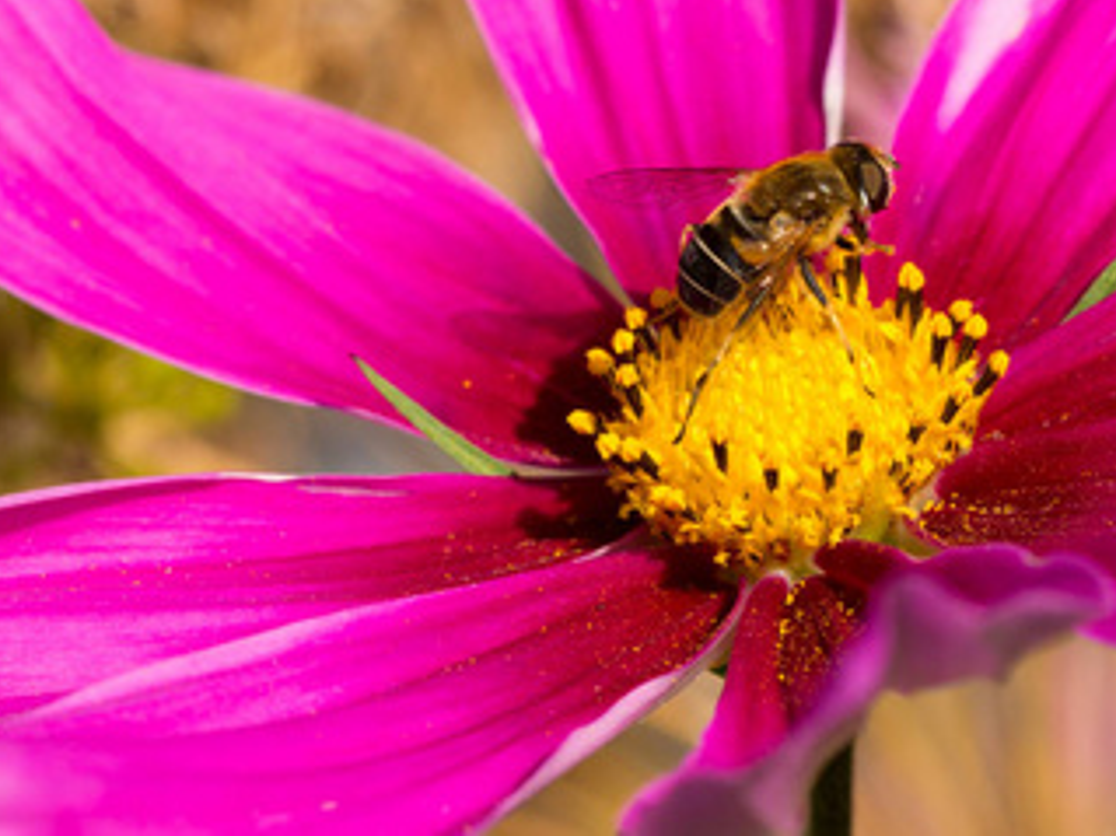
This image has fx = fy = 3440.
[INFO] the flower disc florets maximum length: 2.0 cm
